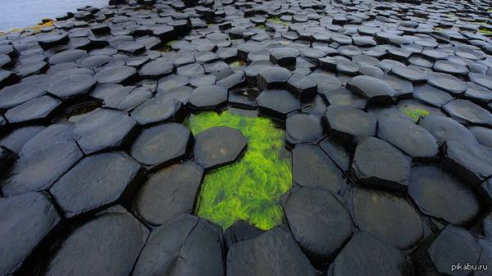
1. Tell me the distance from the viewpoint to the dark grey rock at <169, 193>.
About 1.267 m.
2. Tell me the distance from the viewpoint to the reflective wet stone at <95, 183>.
About 1.251 m.
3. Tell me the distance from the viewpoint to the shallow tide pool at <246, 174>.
About 1.454 m.
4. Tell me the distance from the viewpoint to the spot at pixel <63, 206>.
About 1.157 m.
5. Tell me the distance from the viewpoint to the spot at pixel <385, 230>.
About 1.132 m.
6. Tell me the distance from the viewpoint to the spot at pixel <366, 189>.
About 1.282 m.
